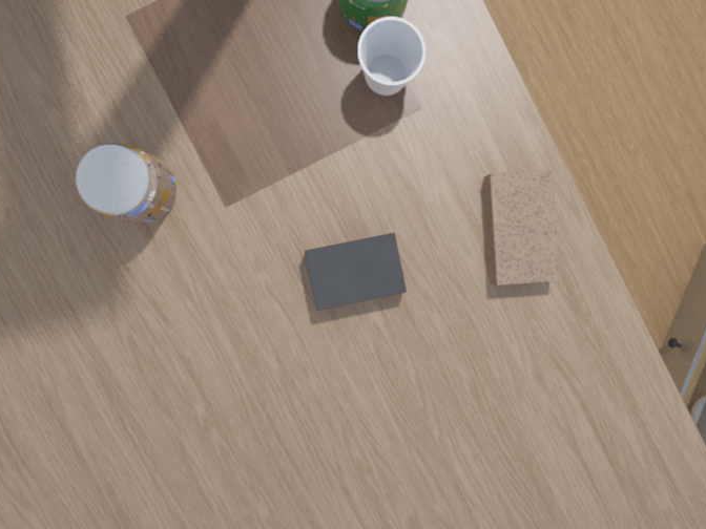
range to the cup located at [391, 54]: 70.1 centimeters
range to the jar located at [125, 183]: 60.8 centimeters
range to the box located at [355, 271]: 67.9 centimeters
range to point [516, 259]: 68.5 centimeters
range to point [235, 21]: 70.4 centimeters
